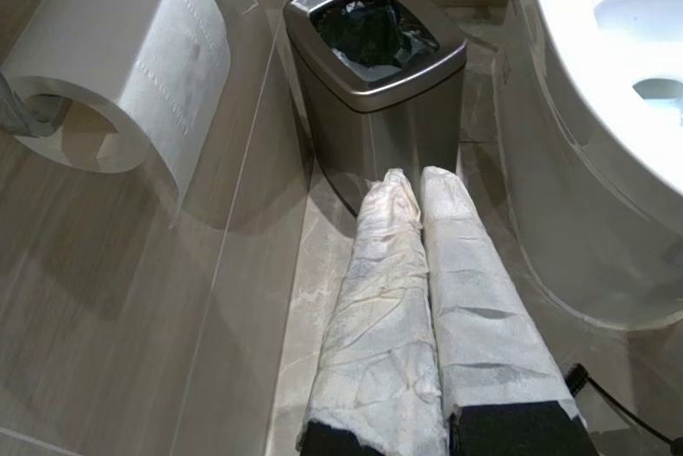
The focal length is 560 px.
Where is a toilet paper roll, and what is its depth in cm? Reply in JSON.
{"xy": [122, 50], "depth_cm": 23.8}
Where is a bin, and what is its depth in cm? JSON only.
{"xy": [379, 43], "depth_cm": 75.6}
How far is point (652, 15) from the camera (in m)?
0.66
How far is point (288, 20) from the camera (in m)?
0.73
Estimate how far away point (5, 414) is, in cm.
29.3
